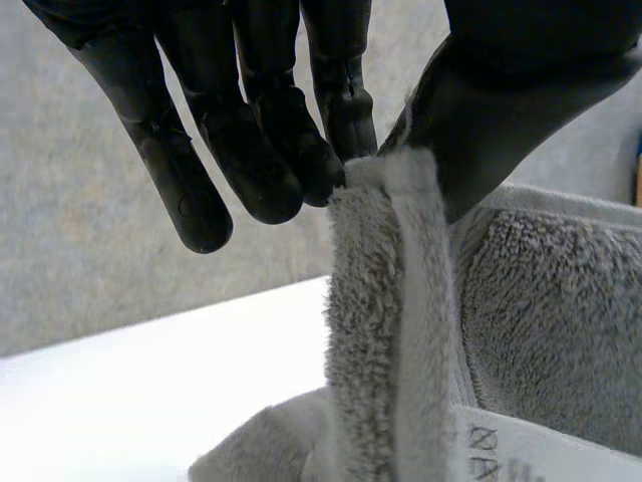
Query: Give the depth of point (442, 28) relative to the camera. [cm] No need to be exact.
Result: I'd say 79 centimetres.
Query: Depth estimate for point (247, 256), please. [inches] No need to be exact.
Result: About 25 inches from the camera.
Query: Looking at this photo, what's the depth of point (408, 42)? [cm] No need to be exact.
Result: 75 centimetres or so.
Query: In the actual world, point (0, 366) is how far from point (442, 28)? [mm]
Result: It's about 919 millimetres.
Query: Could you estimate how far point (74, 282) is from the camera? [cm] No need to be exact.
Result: Around 53 centimetres.
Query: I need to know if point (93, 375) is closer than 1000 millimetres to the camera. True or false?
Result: true
